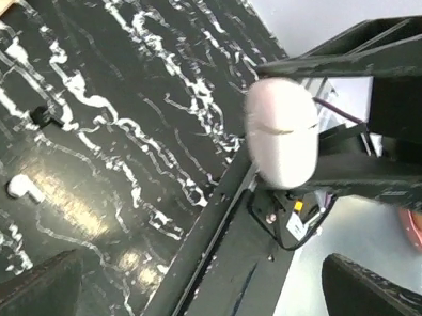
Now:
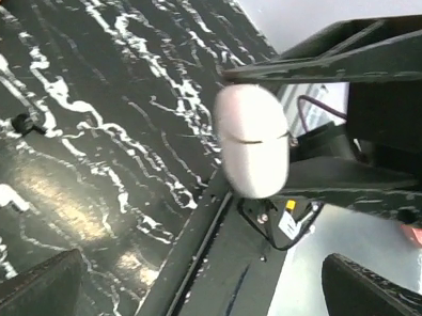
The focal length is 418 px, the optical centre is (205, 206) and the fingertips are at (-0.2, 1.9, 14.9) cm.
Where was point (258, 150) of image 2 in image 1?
[289, 140]
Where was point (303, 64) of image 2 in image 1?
[333, 59]
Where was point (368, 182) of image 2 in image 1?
[393, 174]
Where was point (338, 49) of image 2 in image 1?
[365, 46]
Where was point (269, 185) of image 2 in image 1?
[298, 175]
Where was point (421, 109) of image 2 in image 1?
out of view
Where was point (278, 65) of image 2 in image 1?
[308, 61]
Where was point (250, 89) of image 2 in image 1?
[282, 82]
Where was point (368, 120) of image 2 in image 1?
[391, 117]
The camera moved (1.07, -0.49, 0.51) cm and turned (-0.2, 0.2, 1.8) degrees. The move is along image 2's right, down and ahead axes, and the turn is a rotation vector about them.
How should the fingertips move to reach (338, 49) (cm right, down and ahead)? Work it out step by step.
Same point in image 1: (365, 46)
Lens distortion: small
Corrected for the turn = (365, 46) rotated by (0.2, -0.2, -1.8) degrees = (358, 40)
Parallax in x = 358 - 338 = 20 px
Pixels from centre = 358 - 205 = 153 px
Depth = (focal length * move right - pixels from centre * move ahead) / parallax = (418 * 1.07 - 153 * 0.51) / 20 = (447.26 - 78.03) / 20 = 369.23 / 20 = 18.5 cm
Right of the camera = (x - centre x) * depth / focal length = (338 - 205) * 18.5 / 418 = 5.9 cm
Down from the camera = (y - centre y) * depth / focal length = (49 - 206) * 18.5 / 418 = -6.9 cm
From the fingertips = (right, down, depth) - fingertips = (5.9, -6.9, 18.5) - (-0.2, 1.9, 14.9) = (6.1, -8.8, 3.6) cm
Between the fingers? no
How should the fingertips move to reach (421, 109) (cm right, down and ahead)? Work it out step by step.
Same point in image 1: out of view, so can't triangulate
Depth ~ 19.1 cm
Right of the camera = (x - centre x) * depth / focal length = (421 - 205) * 19.1 / 418 = 9.9 cm
Down from the camera = (y - centre y) * depth / focal length = (109 - 206) * 19.1 / 418 = -4.4 cm
From the fingertips = (right, down, depth) - fingertips = (9.9, -4.4, 19.1) - (-0.2, 1.9, 14.9) = (10.1, -6.3, 4.2) cm
Between the fingers? no
